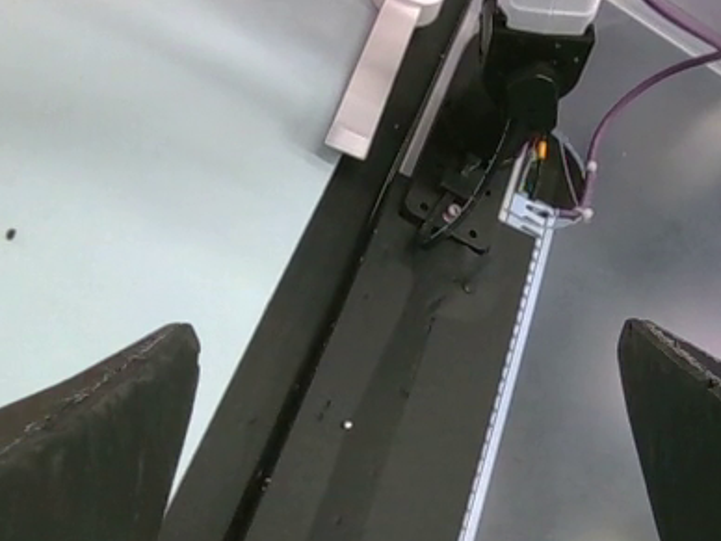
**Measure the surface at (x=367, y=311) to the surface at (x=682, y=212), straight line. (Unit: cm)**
About 32.2 centimeters.

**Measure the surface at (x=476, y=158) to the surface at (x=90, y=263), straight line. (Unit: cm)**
About 27.7 centimeters.

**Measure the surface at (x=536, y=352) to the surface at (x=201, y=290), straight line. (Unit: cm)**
About 22.9 centimeters.

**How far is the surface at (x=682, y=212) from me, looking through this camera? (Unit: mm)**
About 613 millimeters.

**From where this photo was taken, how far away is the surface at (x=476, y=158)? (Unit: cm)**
About 53.7 centimeters.

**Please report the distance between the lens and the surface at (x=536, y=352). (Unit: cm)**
About 50.0 centimeters.

